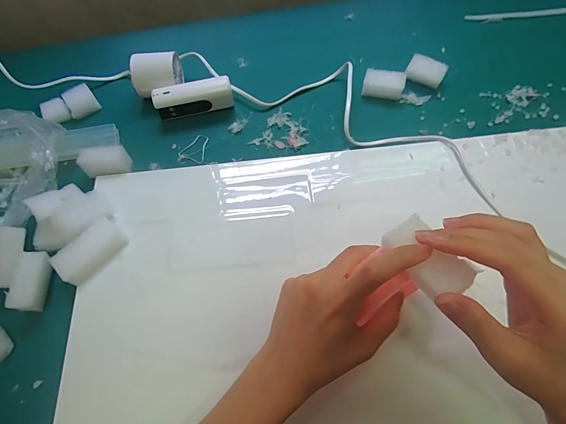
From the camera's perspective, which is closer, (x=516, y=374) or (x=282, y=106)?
(x=516, y=374)

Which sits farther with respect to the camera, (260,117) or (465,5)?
(465,5)

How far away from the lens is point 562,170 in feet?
1.185

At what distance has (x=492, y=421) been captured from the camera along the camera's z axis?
0.869 ft

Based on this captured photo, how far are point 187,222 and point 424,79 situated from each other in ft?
1.127

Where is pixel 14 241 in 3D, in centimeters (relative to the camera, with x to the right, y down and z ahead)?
(-26.5, 2.9, 30.8)

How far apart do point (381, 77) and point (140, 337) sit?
40.3 centimetres

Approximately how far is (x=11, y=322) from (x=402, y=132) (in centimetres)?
46.9

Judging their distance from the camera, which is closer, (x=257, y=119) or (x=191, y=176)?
(x=191, y=176)

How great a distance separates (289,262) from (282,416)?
14.1 cm

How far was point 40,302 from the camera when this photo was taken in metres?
0.304

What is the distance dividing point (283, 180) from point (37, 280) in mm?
264

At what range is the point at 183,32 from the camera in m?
0.506

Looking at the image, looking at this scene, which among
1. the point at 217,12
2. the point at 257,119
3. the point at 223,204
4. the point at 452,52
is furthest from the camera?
the point at 217,12

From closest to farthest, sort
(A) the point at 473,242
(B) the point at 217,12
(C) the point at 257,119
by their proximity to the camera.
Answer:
(A) the point at 473,242, (C) the point at 257,119, (B) the point at 217,12

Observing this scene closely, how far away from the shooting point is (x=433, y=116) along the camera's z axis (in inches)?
16.13

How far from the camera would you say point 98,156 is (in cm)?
36.4

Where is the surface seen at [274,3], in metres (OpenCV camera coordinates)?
(-0.018, -0.407, 0.628)

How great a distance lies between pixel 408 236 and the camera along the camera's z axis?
0.666ft

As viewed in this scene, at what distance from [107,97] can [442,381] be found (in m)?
0.505

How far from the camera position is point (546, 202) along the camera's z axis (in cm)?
34.8

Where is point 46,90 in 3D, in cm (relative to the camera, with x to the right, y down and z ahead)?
(-31.2, -16.1, 41.3)

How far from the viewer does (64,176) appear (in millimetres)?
356
